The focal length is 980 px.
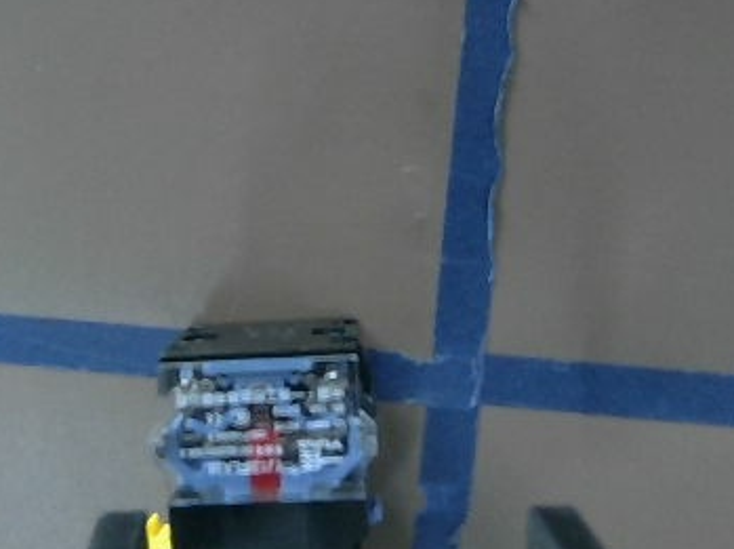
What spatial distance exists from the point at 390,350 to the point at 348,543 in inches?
1.47

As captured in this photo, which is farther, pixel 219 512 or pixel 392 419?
pixel 392 419

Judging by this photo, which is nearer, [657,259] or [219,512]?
[219,512]

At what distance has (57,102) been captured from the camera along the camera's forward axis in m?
0.175

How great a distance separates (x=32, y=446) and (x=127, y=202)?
5.2cm

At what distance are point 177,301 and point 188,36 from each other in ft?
0.163

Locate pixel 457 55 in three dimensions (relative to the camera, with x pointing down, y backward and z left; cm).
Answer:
(-3.9, -17.5, -1.6)

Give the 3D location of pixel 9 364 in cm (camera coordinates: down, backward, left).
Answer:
(1.8, -18.5, 6.9)

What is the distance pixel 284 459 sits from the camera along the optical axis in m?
0.161

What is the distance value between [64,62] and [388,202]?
0.214ft

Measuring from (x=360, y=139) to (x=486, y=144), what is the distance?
2.3cm

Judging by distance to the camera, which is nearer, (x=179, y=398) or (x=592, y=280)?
(x=179, y=398)

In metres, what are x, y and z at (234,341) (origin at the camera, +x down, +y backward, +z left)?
(0.012, -0.167, 0.023)

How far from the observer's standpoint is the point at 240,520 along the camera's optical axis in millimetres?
162

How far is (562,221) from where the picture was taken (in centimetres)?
18.1

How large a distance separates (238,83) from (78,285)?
0.161 ft

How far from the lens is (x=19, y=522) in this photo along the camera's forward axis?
191mm

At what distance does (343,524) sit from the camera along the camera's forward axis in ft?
0.538

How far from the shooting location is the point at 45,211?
179 mm

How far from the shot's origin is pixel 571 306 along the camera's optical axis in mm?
184

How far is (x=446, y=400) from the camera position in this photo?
0.187 meters
